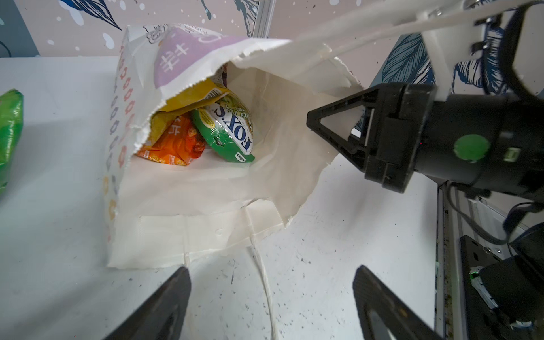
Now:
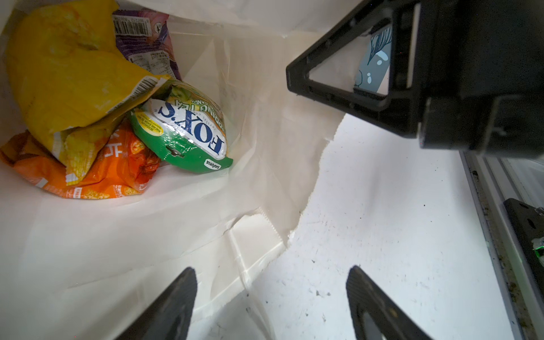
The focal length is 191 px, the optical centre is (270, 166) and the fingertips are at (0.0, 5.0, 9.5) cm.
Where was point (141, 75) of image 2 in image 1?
[211, 86]
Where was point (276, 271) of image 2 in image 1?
[276, 239]
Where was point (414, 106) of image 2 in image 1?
[366, 156]
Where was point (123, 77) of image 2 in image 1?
[201, 86]
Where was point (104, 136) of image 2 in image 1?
[172, 119]
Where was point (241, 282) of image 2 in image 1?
[250, 240]
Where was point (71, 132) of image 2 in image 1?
[158, 113]
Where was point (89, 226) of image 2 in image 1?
[151, 178]
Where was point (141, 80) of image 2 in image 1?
[211, 90]
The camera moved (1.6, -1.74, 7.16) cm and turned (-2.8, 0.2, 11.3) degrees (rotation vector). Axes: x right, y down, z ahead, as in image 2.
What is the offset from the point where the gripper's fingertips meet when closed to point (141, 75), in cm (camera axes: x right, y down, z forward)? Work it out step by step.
Same point in image 1: (211, 86)
Lens distortion: small
With the camera's turn undone = (211, 86) rotated by (2.8, -0.2, -11.3) degrees = (193, 88)
Parallax in x = 193 - 141 = 52 px
Pixels from centre = 193 - 270 = -77 px
Depth = (focal length · move right - pixels from centre · move ahead) / parallax = (191 · 1.6 - (-77) · 7.16) / 52 = (305.6 - (-551.32)) / 52 = 856.92 / 52 = 16.5 cm
Right of the camera ≈ -11.2 cm
Down from the camera ≈ -7.4 cm
From the fingertips = (right, down, depth) - fingertips = (-11.2, -7.4, 16.5) - (0.0, 5.0, 9.5) = (-11.2, -12.4, 7.0) cm
Is that point where the fingertips would close? no
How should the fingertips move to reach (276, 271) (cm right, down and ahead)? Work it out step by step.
Same point in image 1: (276, 239)
Lens distortion: small
With the camera's turn undone = (276, 239) rotated by (2.8, -0.2, -11.3) degrees = (288, 226)
Parallax in y = 226 - 271 = -45 px
Pixels from centre = 226 - 166 = 60 px
Depth = (focal length · move down - pixels from centre · move ahead) / parallax = (191 · (-1.74) - 60 · 7.16) / (-45) = (-332.34 - 429.6) / (-45) = -761.94 / (-45) = 16.9 cm
Right of the camera ≈ 0.6 cm
Down from the camera ≈ 8.7 cm
From the fingertips = (right, down, depth) - fingertips = (0.6, 8.7, 16.9) - (0.0, 5.0, 9.5) = (0.6, 3.7, 7.4) cm
Is that point where the fingertips would close? no
